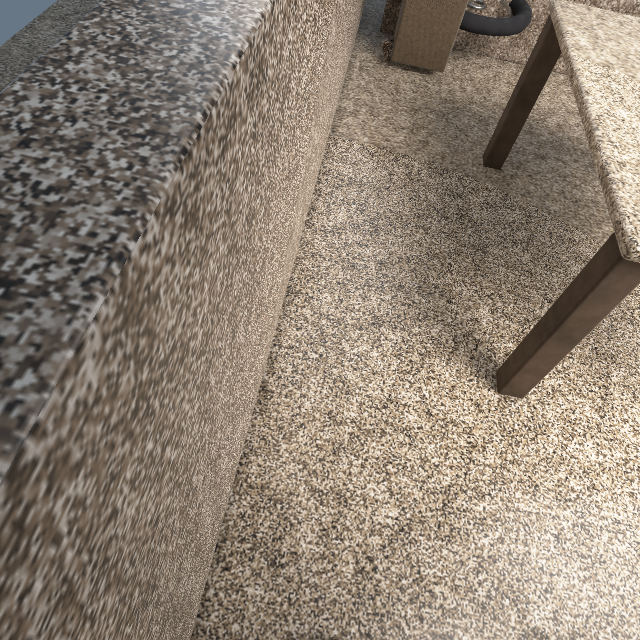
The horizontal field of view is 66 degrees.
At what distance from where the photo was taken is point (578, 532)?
5.036 feet

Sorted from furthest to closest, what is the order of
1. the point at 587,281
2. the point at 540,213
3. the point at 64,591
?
the point at 540,213 → the point at 587,281 → the point at 64,591

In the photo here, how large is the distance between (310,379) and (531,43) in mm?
3013

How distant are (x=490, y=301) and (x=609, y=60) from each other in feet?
3.17

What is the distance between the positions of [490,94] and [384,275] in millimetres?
1831

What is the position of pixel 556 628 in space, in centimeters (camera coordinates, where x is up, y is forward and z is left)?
(-85.6, 136.6, -65.6)

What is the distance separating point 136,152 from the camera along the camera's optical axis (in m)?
0.38

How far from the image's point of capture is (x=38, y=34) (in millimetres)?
2796

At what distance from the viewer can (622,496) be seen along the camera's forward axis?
5.340 ft

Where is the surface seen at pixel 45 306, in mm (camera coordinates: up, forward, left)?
(8, 290, 162)

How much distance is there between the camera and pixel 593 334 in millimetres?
2037

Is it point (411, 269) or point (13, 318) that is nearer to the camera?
point (13, 318)

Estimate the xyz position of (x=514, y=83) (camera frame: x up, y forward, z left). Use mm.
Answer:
(1571, 3268, -1292)

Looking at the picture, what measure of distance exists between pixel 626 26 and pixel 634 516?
1892mm

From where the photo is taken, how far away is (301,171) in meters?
1.46

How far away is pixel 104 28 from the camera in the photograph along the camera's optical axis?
489 mm

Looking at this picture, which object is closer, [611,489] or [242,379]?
[242,379]

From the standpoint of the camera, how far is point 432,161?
260.6 centimetres

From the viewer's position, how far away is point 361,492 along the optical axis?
4.964 ft

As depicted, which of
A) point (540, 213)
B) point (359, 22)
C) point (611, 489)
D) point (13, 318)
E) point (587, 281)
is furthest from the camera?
point (359, 22)

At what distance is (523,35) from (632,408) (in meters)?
2.68

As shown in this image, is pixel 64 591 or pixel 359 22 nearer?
pixel 64 591

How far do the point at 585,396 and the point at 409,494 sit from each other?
0.82 meters
